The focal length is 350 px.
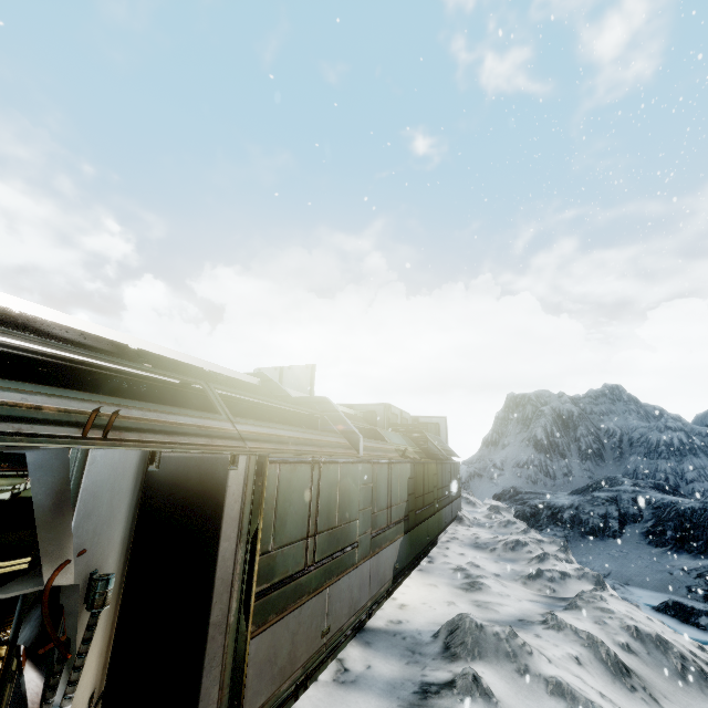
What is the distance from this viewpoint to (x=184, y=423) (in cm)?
377

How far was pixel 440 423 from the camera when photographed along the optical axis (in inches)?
739

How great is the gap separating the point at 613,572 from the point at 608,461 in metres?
21.4

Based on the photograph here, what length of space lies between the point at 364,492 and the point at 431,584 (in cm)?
390

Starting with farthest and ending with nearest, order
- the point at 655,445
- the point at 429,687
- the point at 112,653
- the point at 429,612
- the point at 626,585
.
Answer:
the point at 655,445 → the point at 626,585 → the point at 429,612 → the point at 429,687 → the point at 112,653

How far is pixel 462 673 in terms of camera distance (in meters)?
4.62

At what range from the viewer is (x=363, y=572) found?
6496 mm

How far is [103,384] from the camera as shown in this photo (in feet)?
24.8

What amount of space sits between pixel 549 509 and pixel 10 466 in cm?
2195

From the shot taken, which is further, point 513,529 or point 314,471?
point 513,529

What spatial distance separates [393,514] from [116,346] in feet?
21.9

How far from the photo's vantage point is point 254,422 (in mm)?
5043

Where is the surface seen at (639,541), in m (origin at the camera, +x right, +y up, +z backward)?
(12.00, -7.87, -14.86)

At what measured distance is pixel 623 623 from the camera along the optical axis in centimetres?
691

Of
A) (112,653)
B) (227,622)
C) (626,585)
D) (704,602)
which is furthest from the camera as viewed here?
(626,585)

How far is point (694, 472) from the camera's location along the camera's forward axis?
2577 cm

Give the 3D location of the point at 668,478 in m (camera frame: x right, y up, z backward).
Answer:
(23.14, -9.15, -26.03)

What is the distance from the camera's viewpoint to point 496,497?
28703mm

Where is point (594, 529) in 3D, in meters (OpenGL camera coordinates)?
(11.00, -8.02, -16.19)

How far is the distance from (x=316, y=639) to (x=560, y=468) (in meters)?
32.1

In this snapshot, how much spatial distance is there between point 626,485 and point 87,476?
1049 inches

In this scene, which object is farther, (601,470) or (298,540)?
(601,470)

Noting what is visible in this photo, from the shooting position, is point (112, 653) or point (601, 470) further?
point (601, 470)
